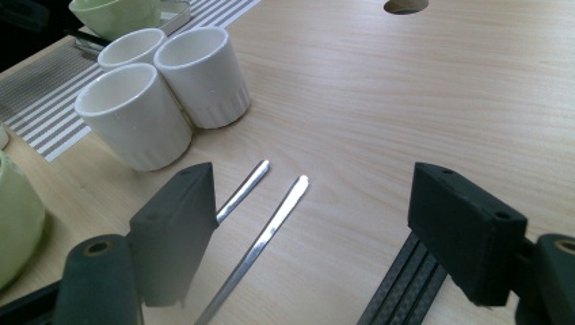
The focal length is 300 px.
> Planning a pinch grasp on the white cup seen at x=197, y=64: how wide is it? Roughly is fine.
Something like 6 centimeters.
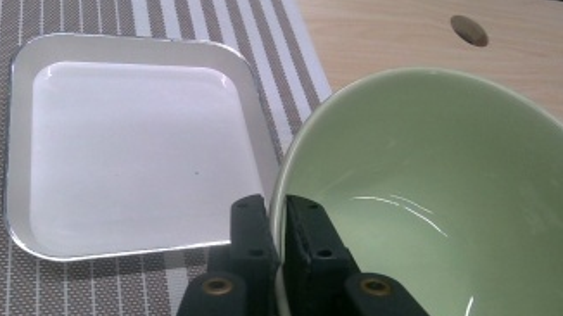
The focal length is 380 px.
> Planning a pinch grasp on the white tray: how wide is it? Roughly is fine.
Something like 15 centimeters.
